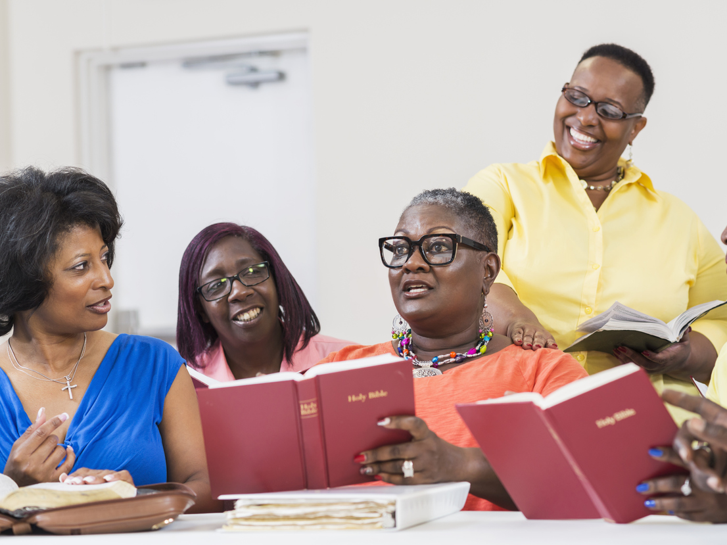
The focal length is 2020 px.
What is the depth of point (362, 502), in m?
2.816
